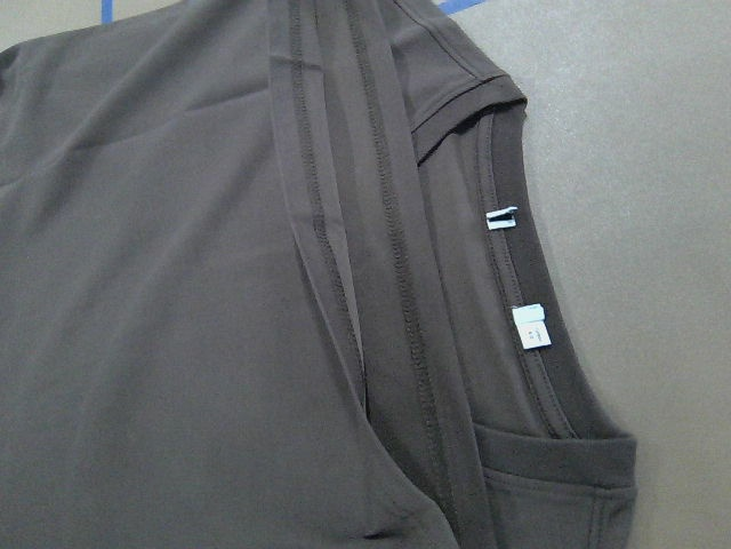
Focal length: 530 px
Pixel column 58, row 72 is 0.0 centimeters above the table.
